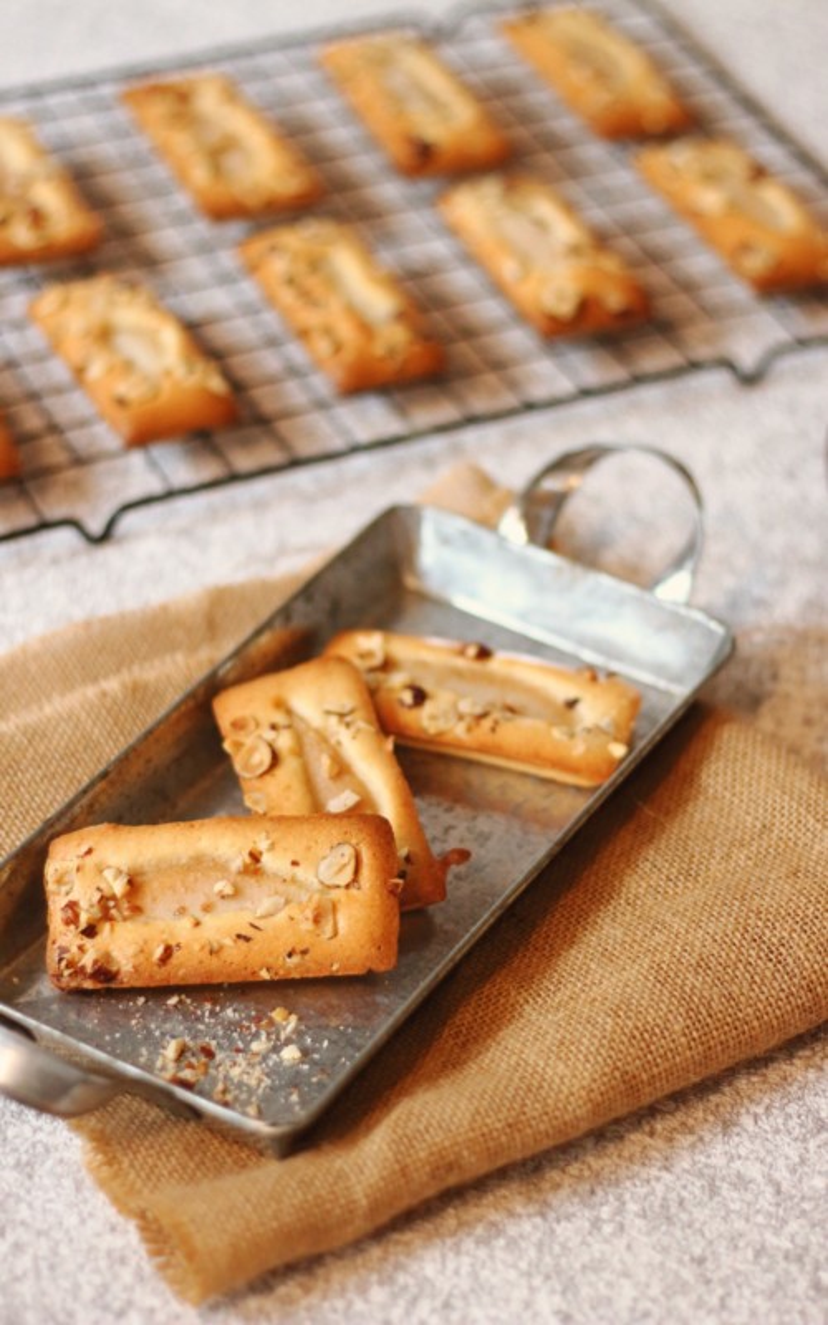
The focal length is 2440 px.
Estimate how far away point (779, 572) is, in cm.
75.4
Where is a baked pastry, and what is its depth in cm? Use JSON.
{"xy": [222, 901], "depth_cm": 57.6}
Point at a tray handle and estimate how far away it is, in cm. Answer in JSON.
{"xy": [568, 481], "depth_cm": 70.4}
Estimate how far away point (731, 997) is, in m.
0.592
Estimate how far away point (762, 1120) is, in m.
0.593
